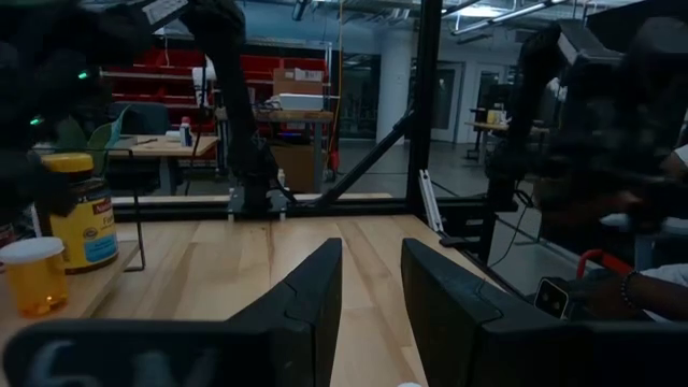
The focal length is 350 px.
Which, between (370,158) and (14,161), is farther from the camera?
(370,158)

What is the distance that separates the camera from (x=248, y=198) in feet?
2.491

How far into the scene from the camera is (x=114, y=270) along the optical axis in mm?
425

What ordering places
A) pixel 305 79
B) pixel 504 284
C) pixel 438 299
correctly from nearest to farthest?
pixel 438 299, pixel 504 284, pixel 305 79

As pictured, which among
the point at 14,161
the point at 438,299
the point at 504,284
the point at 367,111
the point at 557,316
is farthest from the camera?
the point at 367,111

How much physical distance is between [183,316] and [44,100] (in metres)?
0.264

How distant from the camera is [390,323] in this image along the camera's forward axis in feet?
1.383

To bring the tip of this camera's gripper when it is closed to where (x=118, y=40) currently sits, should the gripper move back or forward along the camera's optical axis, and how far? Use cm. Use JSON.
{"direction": "forward", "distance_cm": 22.4}

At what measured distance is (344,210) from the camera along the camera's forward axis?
0.804 meters

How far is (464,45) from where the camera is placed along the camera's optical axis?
4.782 meters

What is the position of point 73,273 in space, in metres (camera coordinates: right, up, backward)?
(-0.322, -0.091, -0.406)

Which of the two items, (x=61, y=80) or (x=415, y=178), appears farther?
(x=415, y=178)

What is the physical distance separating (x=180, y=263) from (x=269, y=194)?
299 millimetres

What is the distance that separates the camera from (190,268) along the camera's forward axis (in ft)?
1.744

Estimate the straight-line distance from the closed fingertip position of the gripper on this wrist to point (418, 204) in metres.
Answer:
0.722

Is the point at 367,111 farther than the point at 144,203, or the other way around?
the point at 367,111

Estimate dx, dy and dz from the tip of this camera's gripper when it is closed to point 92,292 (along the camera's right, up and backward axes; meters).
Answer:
(-0.287, -0.086, -0.266)

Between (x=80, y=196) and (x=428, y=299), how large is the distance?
0.452 m

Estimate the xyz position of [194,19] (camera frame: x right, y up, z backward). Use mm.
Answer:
(-239, 277, -540)

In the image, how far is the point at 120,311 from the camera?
0.416 m

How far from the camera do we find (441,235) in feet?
2.331

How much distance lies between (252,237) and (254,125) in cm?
21.5

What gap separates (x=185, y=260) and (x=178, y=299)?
117 mm

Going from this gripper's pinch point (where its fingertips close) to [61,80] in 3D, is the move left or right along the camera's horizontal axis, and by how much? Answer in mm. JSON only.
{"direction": "left", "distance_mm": 248}

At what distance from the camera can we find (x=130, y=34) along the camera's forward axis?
0.343 metres

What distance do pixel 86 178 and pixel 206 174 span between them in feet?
10.685

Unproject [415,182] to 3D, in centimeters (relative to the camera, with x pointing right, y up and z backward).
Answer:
(16.0, 3.4, -80.9)
